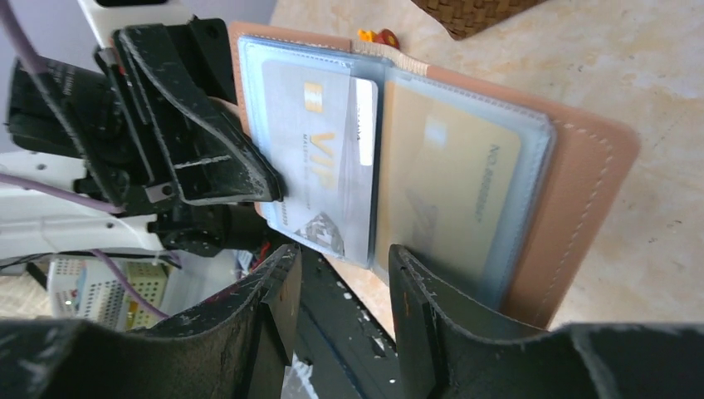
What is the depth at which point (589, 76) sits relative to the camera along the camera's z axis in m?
0.241

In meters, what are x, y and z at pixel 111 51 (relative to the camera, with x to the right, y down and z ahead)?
(-0.133, -0.083, 0.196)

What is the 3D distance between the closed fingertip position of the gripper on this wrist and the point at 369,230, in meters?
0.016

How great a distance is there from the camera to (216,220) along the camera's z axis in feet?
1.440

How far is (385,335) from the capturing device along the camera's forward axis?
0.339 m

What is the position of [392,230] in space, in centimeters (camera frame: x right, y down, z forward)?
(1.6, 1.2, 14.8)

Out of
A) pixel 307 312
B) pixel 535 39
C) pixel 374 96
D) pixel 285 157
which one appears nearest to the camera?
pixel 374 96

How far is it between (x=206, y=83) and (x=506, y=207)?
0.609ft

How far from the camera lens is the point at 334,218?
165 millimetres

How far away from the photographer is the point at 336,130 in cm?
14.3

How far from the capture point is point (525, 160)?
9.4 centimetres

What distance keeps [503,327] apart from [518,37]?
0.282 m

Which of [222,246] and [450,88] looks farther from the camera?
[222,246]

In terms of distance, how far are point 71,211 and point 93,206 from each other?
5.4 cm

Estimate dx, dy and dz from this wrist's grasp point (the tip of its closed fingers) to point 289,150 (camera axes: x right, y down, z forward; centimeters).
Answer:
(-2.4, -4.3, 1.3)

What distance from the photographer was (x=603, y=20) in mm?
239

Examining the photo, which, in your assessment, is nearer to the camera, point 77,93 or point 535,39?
point 77,93

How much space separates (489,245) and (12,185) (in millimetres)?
393

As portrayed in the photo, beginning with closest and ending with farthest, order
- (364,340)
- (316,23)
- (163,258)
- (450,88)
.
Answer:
(450,88), (364,340), (316,23), (163,258)

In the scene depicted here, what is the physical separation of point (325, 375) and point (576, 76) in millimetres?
357

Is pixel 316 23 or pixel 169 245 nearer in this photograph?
pixel 169 245

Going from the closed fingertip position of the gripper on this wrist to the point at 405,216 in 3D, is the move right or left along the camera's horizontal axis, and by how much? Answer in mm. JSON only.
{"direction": "right", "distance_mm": 24}

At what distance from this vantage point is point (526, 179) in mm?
96

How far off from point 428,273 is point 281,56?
0.100 meters

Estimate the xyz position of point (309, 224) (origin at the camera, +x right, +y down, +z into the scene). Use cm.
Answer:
(-2.1, 1.1, 17.6)

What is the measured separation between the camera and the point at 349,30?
45.0 centimetres

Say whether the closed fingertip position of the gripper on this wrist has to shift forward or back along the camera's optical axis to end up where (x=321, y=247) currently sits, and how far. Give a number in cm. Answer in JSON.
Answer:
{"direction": "forward", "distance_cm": 3.0}
